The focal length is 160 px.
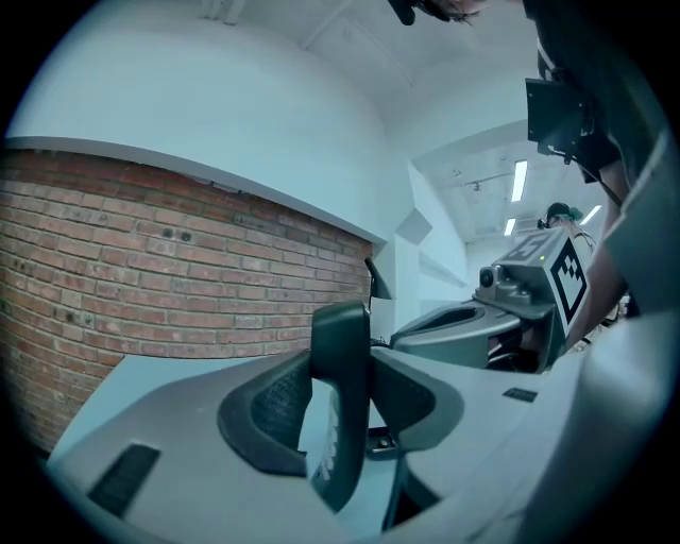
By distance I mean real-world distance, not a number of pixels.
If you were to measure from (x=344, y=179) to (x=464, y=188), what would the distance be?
10.271 ft

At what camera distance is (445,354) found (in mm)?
91

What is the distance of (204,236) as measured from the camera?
48.4 cm

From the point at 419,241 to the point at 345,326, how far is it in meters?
1.37

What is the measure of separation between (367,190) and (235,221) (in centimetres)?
78.2

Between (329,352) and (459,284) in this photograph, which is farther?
(459,284)

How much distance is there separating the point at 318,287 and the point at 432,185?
2975 millimetres

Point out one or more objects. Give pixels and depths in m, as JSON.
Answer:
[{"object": "dark telephone handset", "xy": [341, 394], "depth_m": 0.093}]

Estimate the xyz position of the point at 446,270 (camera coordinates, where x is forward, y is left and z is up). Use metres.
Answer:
(2.343, -1.765, -0.005)

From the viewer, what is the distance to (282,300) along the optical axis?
0.68 m

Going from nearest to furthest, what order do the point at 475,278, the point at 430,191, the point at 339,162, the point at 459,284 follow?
the point at 339,162
the point at 430,191
the point at 459,284
the point at 475,278

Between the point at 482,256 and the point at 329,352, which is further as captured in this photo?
the point at 482,256

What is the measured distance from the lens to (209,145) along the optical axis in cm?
37.9

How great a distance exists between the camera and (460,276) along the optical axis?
3.38 m

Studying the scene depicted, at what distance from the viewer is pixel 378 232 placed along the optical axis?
1004 millimetres

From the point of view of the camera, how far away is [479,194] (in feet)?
8.34

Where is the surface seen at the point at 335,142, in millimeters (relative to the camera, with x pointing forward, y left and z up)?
(801, 22, 752)

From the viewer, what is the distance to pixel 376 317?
102.7cm
